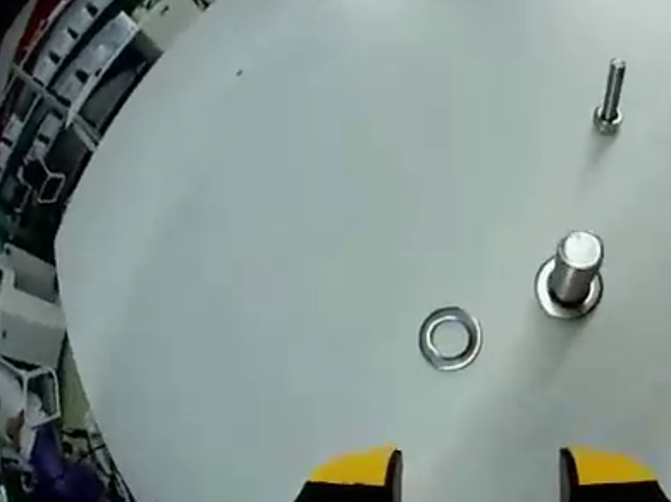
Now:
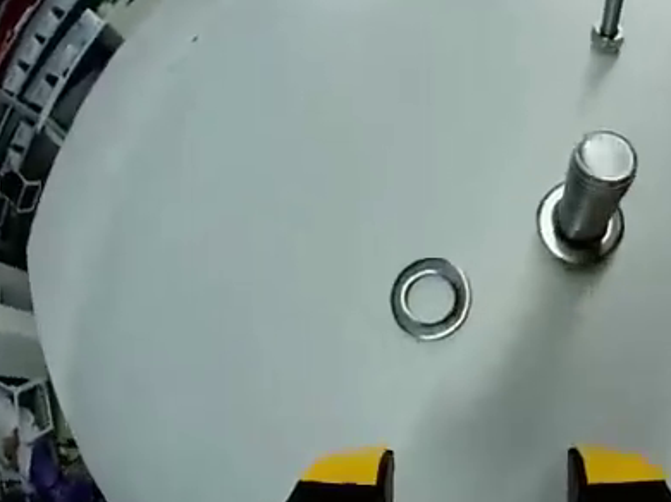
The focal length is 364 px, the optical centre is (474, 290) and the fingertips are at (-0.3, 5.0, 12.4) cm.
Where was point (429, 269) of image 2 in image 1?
[449, 315]
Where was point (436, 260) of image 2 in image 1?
[454, 309]
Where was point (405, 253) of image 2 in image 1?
[431, 301]
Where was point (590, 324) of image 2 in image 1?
[575, 365]
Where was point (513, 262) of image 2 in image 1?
[516, 313]
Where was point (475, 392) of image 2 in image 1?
[483, 414]
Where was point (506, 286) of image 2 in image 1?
[510, 330]
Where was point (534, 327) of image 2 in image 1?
[531, 366]
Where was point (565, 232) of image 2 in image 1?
[556, 294]
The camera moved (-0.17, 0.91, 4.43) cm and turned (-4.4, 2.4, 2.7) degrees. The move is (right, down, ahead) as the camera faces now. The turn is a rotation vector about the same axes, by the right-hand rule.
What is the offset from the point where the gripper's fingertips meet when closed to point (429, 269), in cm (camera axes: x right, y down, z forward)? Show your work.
Same point in image 1: (449, 315)
Lens distortion: small
With the camera's turn undone = (449, 315) rotated by (4.4, -2.4, -2.7) degrees = (434, 289)
Parallax in y = 289 − 269 = 20 px
Pixels from centre = 289 − 290 = -1 px
Depth = (focal length × move down − pixels from centre × move ahead) / parallax = (364 × 0.91 − (-1) × 4.43) / 20 = (331.24 − (-4.43)) / 20 = 335.67 / 20 = 16.8 cm
Right of the camera = (x − centre x) × depth / focal length = (429 − 474) × 16.8 / 364 = -2.1 cm
Down from the camera = (y − centre y) × depth / focal length = (269 − 290) × 16.8 / 364 = -1.0 cm
Offset = (right, down, depth) − fingertips = (-2.1, -1.0, 16.8) − (-0.3, 5.0, 12.4) = (-1.8, -6.0, 4.4) cm
Is that point where the fingertips would close? no
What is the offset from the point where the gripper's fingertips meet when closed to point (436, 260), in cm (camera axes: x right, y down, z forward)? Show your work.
Same point in image 1: (454, 309)
Lens distortion: small
With the camera's turn undone = (454, 309) rotated by (4.4, -2.4, -2.7) degrees = (439, 282)
Parallax in y = 282 − 260 = 22 px
Pixels from centre = 282 − 290 = -8 px
Depth = (focal length × move down − pixels from centre × move ahead) / parallax = (364 × 0.91 − (-8) × 4.43) / 22 = (331.24 − (-35.44)) / 22 = 366.68 / 22 = 16.7 cm
Right of the camera = (x − centre x) × depth / focal length = (436 − 474) × 16.7 / 364 = -1.7 cm
Down from the camera = (y − centre y) × depth / focal length = (260 − 290) × 16.7 / 364 = -1.4 cm
Offset = (right, down, depth) − fingertips = (-1.7, -1.4, 16.7) − (-0.3, 5.0, 12.4) = (-1.4, -6.4, 4.3) cm
Is that point where the fingertips would close? no
